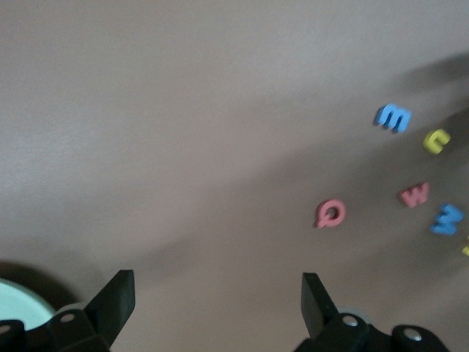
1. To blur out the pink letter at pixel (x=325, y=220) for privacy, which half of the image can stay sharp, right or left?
Left
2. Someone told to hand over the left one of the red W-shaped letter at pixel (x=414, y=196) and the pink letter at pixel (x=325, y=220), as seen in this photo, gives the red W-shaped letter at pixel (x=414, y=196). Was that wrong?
Yes
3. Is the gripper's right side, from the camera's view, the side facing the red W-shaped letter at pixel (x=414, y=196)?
Yes
